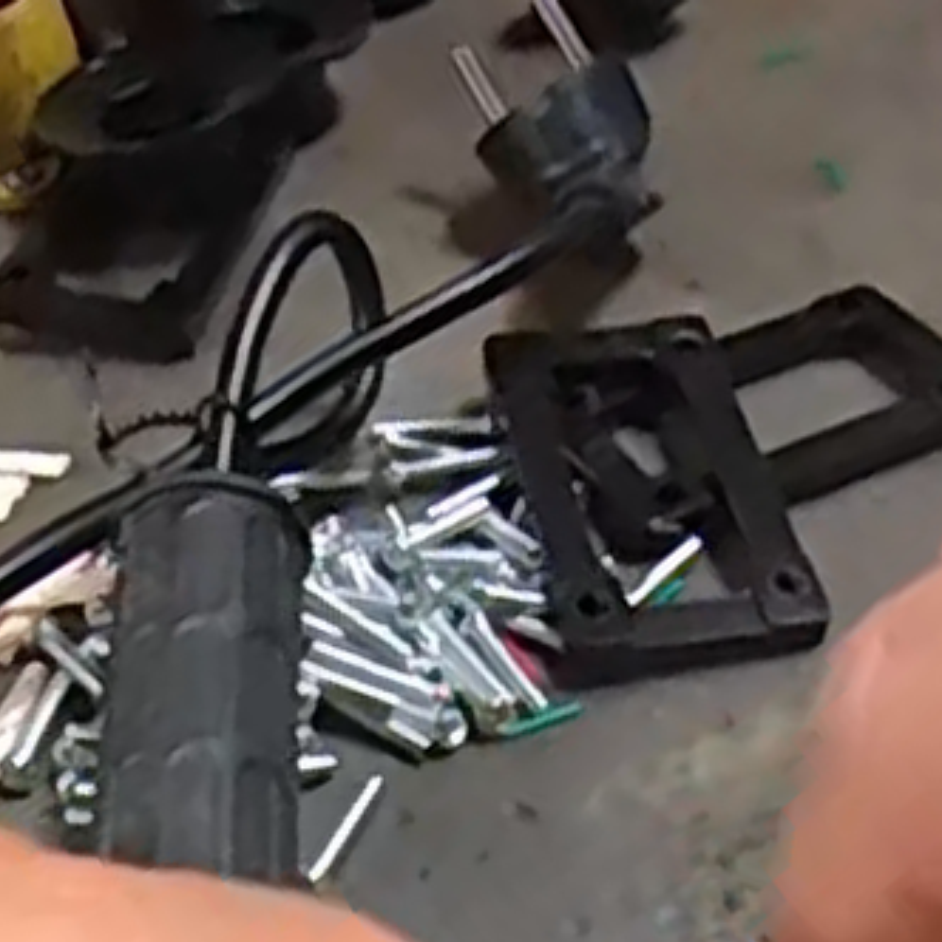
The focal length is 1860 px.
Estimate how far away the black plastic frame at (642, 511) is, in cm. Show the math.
Endpoints: (614, 326), (699, 666)
Real span ≈ 5.8 cm
Span in pixels = sqrt((699 - 614)^2 + (666 - 326)^2) = 350 px
Depth = focal length * real span / span in pixels = 1860 * 5.8 / 350 = 30.8 cm
